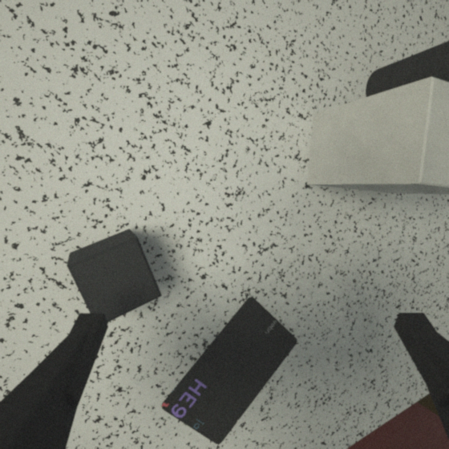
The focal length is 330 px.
Can you confirm the jaws are lined up with the block at pixel (x=113, y=275) to within 2.4 cm? Write 1 for yes and 0 for no.
0

Can you confirm the jaws are lined up with the cylinder to within 5 cm? Write 1 for yes and 0 for no.
0

Can you confirm the jaws are lined up with pixel (x=86, y=56) to within 5 cm? Write 1 for yes and 0 for no.
0

